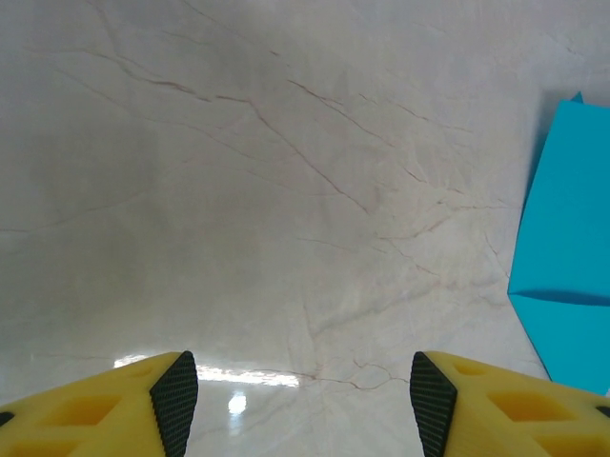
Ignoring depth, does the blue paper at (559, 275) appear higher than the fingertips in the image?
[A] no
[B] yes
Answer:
B
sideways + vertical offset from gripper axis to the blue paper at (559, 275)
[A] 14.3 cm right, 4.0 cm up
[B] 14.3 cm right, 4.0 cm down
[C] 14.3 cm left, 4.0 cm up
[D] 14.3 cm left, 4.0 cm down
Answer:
B
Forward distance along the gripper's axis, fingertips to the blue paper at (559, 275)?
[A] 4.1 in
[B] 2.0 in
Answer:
A
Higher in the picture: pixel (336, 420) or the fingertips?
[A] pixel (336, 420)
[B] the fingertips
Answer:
B
